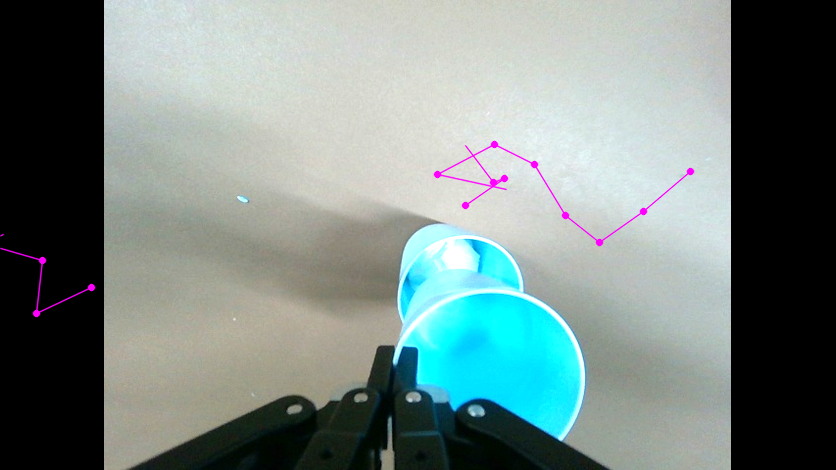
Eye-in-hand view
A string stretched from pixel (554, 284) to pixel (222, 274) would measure 27 cm.
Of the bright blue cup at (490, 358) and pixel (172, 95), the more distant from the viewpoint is pixel (172, 95).
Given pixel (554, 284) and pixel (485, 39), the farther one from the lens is pixel (554, 284).
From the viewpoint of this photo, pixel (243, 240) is 28 cm away.
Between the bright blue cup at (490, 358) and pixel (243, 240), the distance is 20 cm.
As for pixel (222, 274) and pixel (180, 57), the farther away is pixel (222, 274).
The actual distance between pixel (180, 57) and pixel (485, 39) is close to 21 cm.
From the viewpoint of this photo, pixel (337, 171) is 28 cm away.
